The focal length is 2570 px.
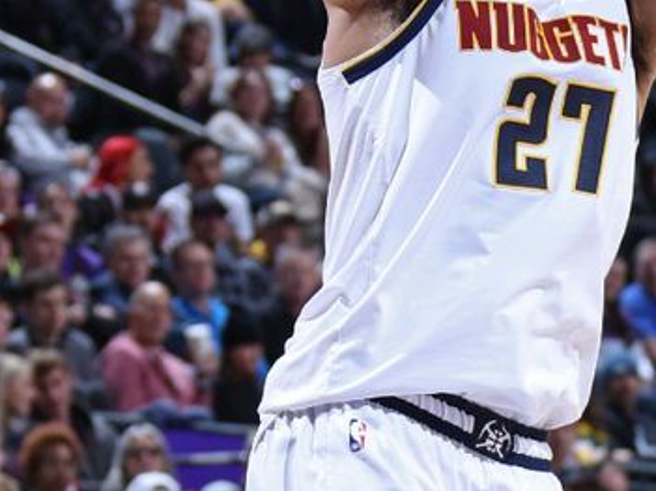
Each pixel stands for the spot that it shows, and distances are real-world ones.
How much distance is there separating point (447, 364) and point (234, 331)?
25.8ft

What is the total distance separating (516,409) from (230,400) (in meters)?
7.66

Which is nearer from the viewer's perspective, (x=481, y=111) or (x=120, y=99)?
(x=481, y=111)

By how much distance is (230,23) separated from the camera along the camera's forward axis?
1512 centimetres

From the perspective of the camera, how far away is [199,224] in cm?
1300

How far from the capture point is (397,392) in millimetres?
4448

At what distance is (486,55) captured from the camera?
15.1ft

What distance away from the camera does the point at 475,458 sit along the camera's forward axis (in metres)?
4.48

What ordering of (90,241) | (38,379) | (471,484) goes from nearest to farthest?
(471,484) → (38,379) → (90,241)

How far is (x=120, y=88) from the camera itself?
14.2 metres

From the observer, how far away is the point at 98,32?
14523 millimetres

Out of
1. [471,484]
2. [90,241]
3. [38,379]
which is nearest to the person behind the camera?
[471,484]

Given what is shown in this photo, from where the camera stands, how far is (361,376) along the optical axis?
14.7ft

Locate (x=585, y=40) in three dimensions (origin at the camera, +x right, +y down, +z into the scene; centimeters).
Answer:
(47, -38, 471)

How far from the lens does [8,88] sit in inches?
544

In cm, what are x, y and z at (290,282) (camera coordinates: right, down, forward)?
(-18, 18, 1259)

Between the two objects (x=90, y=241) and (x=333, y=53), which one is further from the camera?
(x=90, y=241)

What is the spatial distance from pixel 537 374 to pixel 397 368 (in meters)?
0.25

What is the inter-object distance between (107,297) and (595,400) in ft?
8.51

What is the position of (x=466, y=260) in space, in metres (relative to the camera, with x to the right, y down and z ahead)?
(0.24, 0.03, 4.47)

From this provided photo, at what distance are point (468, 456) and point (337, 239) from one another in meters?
0.47

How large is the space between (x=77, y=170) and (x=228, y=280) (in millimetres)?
1161

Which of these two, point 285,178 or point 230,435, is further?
point 285,178
